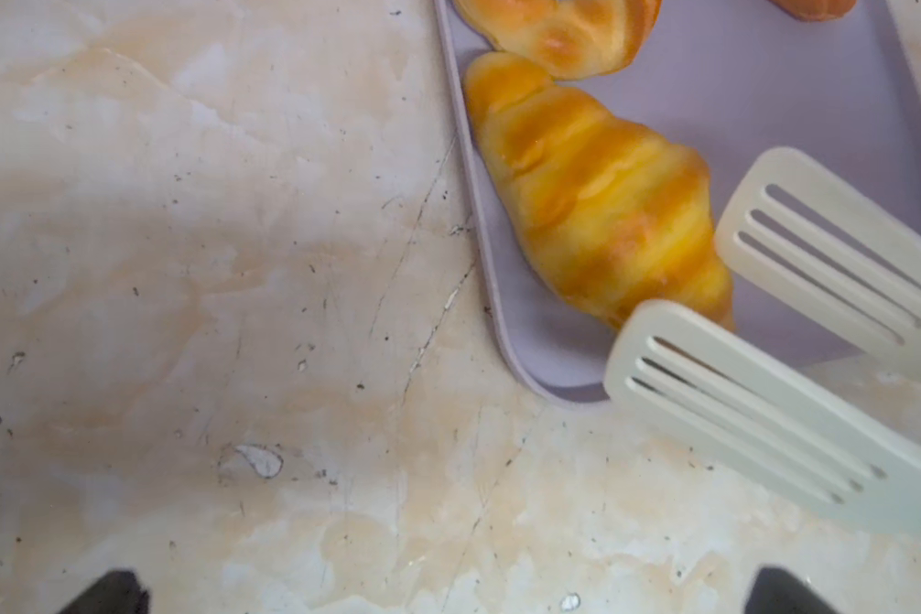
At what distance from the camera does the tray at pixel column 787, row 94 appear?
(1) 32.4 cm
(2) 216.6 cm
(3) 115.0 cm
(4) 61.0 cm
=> 1
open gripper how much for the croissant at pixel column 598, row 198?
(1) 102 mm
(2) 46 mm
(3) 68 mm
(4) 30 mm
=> 3
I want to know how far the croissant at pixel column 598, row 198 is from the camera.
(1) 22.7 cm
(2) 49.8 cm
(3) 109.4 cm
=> 1
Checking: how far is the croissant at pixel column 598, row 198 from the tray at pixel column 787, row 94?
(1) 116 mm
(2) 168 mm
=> 2
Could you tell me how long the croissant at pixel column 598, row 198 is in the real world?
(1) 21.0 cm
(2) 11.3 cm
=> 2
